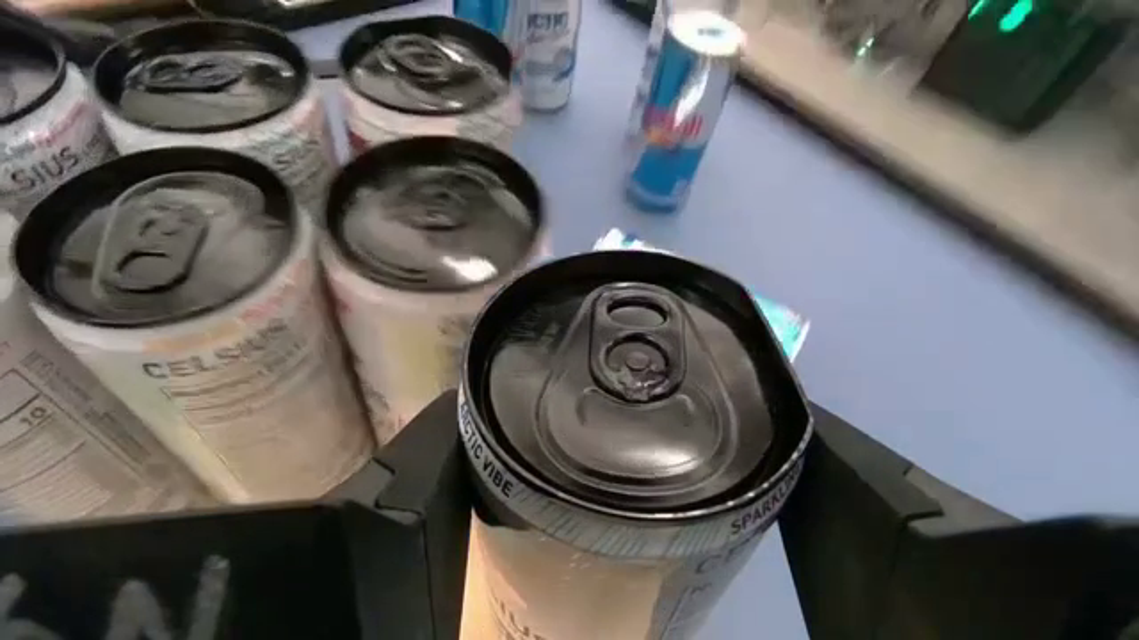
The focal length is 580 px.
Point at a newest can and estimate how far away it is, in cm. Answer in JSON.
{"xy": [436, 216], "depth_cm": 14.1}
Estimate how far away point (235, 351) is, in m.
0.123
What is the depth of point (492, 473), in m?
0.083
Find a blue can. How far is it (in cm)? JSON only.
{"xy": [702, 45], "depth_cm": 35.4}
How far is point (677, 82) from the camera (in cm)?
37.1
